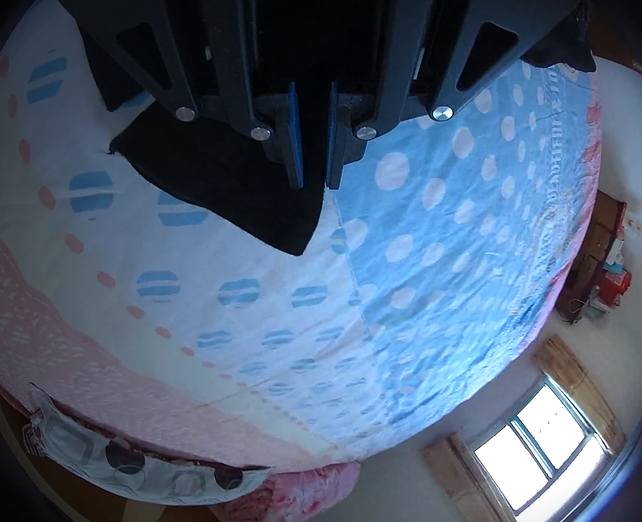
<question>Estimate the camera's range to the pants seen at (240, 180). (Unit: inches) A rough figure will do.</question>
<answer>4 inches</answer>
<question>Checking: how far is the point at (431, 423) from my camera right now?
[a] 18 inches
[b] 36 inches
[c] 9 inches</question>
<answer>b</answer>
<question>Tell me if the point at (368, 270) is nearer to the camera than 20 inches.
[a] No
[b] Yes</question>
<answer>b</answer>
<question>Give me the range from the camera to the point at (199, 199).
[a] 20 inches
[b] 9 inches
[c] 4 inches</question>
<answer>c</answer>
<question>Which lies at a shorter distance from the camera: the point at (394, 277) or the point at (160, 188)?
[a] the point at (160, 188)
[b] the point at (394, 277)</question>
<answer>a</answer>
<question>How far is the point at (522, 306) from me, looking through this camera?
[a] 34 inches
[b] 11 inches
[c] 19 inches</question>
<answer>c</answer>
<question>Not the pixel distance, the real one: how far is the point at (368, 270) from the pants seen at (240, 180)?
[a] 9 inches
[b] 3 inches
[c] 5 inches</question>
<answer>c</answer>
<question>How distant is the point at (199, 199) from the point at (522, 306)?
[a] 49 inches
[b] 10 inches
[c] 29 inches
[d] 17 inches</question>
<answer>c</answer>
